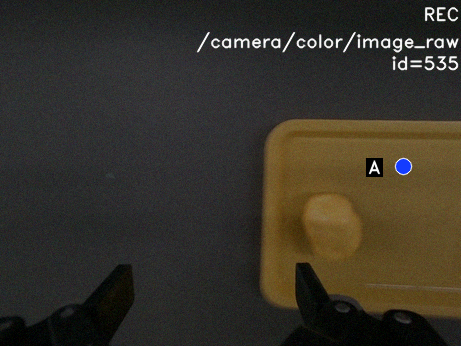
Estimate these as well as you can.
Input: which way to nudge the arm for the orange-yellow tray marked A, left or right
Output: right
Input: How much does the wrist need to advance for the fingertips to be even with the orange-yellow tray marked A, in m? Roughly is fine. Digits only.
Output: 0.21
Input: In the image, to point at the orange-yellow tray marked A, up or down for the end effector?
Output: up
